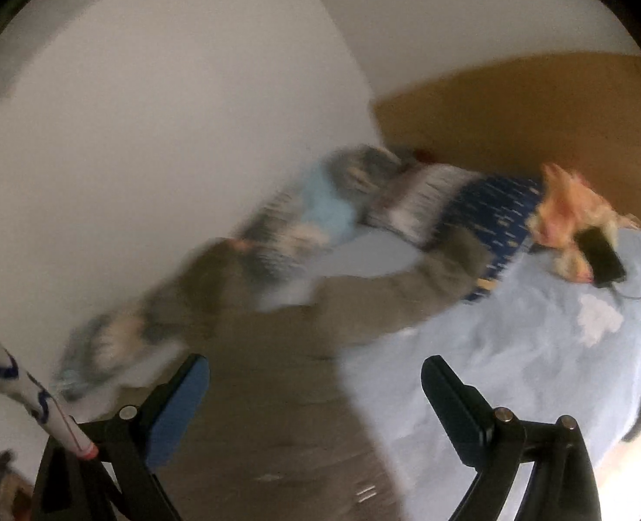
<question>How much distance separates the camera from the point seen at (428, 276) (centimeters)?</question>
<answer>52.2 cm</answer>
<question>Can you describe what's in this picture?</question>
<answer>A blurry, tilted view shows a bed with a light blue sheet, a large brown garment or cloth spread across it, patterned pillows or fabric by a white wall, and dark gripper jaws in front.</answer>
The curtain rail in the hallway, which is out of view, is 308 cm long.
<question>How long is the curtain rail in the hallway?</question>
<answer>308 cm</answer>
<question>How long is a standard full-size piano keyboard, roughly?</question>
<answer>A full 88-key piano keyboard is about 122 cm long.</answer>
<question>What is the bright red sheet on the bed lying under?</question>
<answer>The sheet is light blue rather than bright red, and a big brown garment or cloth lies on it.</answer>
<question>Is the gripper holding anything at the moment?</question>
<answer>No, its jaws are open and nothing is held between them.</answer>
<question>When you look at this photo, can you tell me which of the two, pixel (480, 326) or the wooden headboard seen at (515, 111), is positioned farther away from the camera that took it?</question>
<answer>the wooden headboard seen at (515, 111)</answer>
